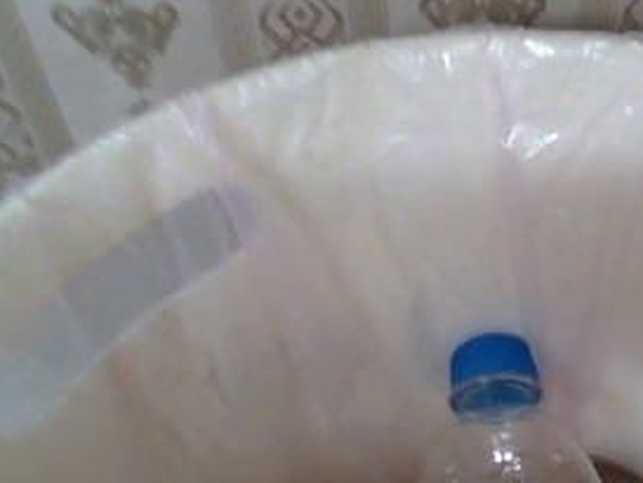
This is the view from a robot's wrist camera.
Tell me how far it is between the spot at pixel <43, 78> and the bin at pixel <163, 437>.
7.4 in.

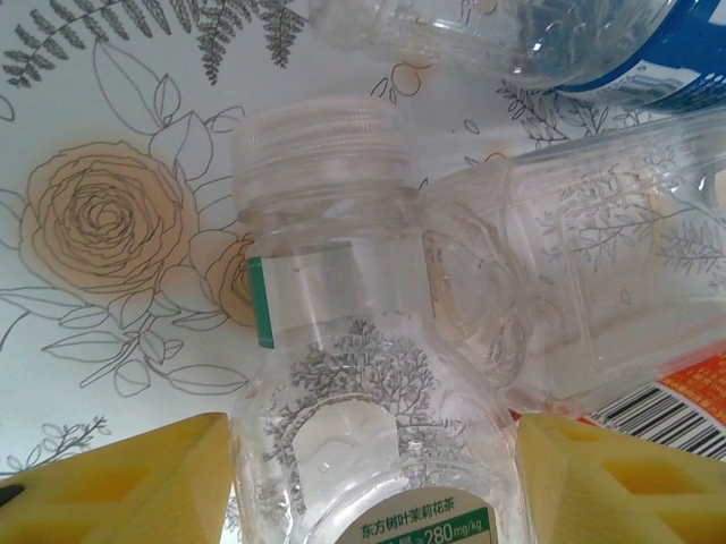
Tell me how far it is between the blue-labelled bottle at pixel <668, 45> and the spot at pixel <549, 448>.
3.6 in.

